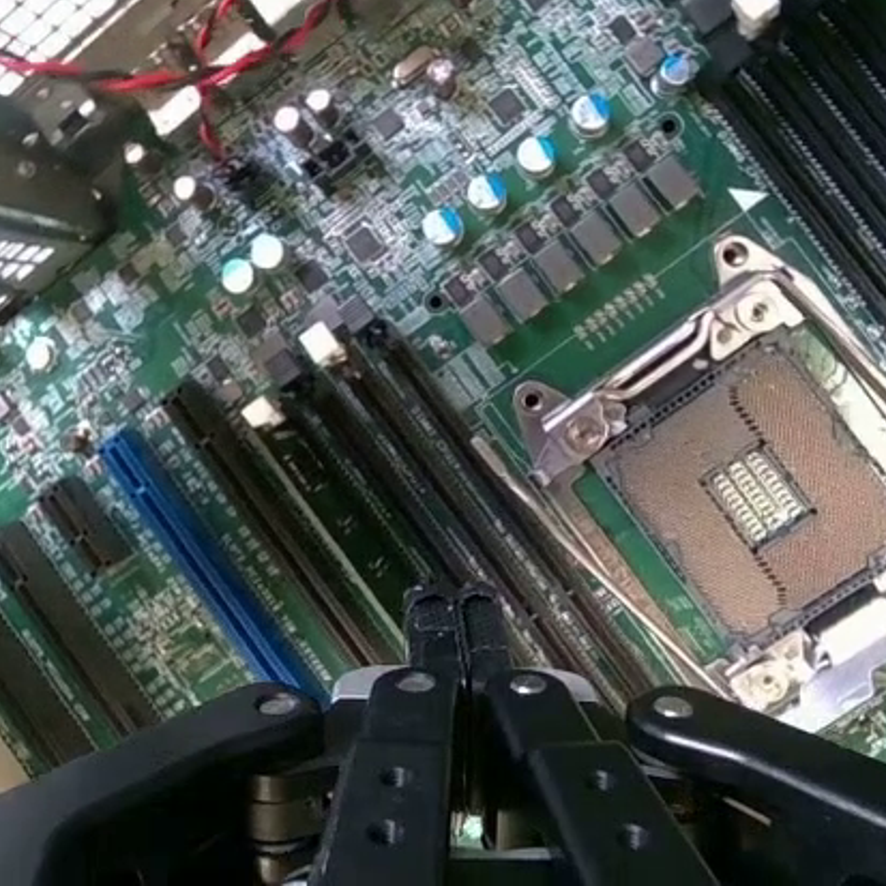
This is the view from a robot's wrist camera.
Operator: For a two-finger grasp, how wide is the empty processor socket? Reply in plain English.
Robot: It's about 4.9 cm across.
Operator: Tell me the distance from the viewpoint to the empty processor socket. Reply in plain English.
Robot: Approximately 19.1 cm.
